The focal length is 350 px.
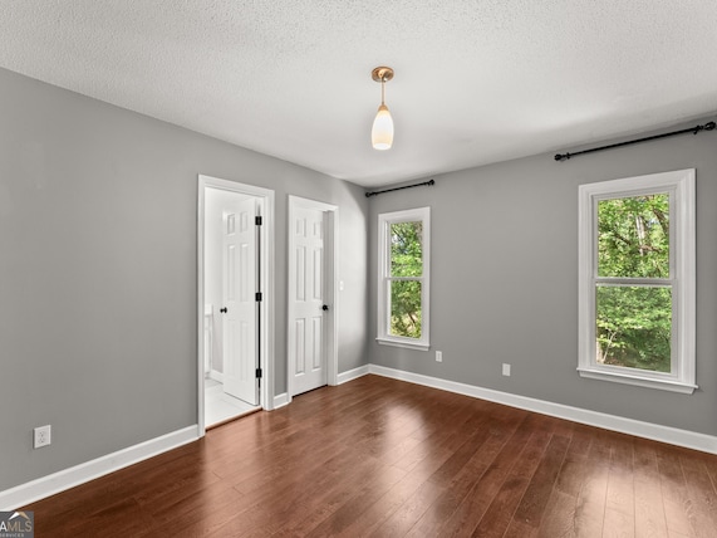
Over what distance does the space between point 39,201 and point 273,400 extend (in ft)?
8.26

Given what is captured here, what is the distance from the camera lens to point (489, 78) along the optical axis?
2.22 metres

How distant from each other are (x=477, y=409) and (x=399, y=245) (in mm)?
2199

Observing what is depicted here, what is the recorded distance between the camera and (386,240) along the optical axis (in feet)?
16.0

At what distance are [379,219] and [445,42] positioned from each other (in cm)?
304

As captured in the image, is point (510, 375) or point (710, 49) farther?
point (510, 375)

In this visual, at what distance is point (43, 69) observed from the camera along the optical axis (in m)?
2.09

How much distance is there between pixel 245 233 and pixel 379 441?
242 centimetres

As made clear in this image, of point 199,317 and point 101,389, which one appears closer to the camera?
point 101,389

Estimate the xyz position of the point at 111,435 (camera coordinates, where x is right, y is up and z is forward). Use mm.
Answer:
(-1735, -1166, 2468)

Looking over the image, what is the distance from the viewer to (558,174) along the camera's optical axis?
11.4ft

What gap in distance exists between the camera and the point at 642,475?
244 cm

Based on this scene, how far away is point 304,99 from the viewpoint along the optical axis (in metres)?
2.49

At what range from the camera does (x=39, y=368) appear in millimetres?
2177

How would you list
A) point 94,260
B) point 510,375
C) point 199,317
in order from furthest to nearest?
point 510,375, point 199,317, point 94,260

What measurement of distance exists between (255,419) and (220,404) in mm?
598

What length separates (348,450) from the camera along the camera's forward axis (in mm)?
2767

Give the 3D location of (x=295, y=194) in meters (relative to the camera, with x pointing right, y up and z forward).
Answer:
(-0.70, 0.83, 3.92)

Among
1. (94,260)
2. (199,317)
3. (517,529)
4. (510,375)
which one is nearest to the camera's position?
(517,529)

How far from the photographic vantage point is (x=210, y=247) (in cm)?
455

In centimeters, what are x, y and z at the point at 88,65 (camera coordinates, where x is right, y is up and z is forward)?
(-159, 119, 207)

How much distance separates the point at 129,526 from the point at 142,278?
1.57m

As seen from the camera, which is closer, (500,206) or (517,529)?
(517,529)
